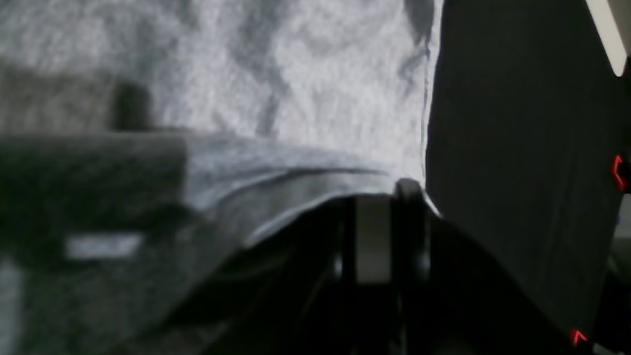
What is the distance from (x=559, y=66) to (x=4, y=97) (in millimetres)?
485

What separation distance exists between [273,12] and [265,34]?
0.043ft

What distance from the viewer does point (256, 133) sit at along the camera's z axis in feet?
0.76

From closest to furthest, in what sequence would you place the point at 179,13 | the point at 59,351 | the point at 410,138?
the point at 59,351
the point at 179,13
the point at 410,138

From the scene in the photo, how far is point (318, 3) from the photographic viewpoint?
262mm

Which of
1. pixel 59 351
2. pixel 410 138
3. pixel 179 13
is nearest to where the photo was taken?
pixel 59 351

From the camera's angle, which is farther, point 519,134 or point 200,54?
point 519,134

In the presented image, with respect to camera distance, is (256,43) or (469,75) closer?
(256,43)

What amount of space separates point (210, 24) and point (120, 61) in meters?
0.04

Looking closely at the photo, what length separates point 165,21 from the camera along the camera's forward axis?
0.685 ft

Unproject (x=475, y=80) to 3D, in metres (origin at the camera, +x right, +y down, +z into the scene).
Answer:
(0.133, -0.080, 0.365)

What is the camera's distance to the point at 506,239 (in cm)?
39.4

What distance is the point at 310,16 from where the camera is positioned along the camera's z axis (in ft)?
0.85

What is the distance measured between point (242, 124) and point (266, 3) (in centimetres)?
6.3

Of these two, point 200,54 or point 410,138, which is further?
point 410,138

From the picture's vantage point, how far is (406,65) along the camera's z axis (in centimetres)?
30.9

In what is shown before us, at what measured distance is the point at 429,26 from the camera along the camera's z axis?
32.3cm

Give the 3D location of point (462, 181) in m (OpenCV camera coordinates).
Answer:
(0.119, 0.003, 0.349)

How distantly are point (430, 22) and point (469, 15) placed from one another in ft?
0.20

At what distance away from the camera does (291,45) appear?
24.7 cm

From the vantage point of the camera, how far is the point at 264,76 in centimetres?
23.5

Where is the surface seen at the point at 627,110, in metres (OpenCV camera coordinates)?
(0.467, -0.103, 0.622)

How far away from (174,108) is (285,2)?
0.279 feet
